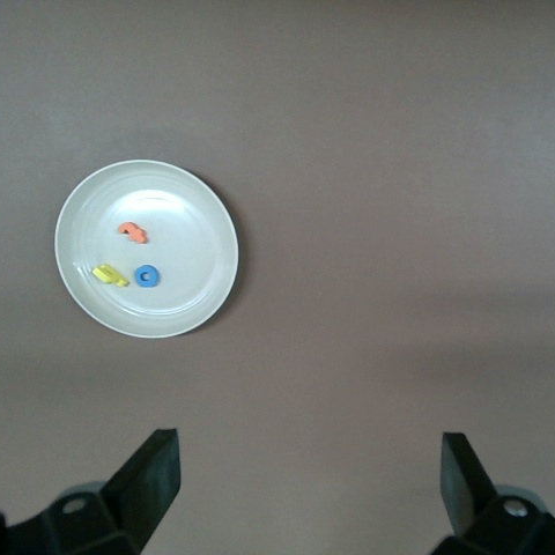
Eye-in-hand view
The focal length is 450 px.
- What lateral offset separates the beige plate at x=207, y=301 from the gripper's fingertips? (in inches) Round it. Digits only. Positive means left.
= 6
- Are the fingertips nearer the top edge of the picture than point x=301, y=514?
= yes
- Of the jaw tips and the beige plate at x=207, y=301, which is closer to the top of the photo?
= the beige plate at x=207, y=301
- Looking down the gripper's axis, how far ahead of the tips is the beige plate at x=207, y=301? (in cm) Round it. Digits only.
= 35
